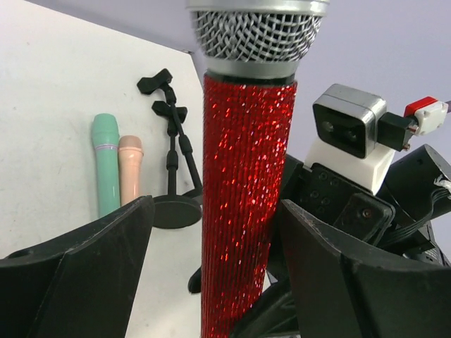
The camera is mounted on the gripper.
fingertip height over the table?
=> 35.1 cm
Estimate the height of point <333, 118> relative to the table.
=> 40.4 cm
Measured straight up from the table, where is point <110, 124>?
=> 4.2 cm
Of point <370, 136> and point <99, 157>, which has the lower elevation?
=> Point <99, 157>
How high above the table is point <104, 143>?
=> 3.5 cm
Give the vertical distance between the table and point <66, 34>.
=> 0.0 cm
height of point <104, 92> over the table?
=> 0.0 cm
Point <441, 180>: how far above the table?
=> 44.4 cm
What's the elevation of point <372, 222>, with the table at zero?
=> 40.4 cm
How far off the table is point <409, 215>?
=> 41.6 cm
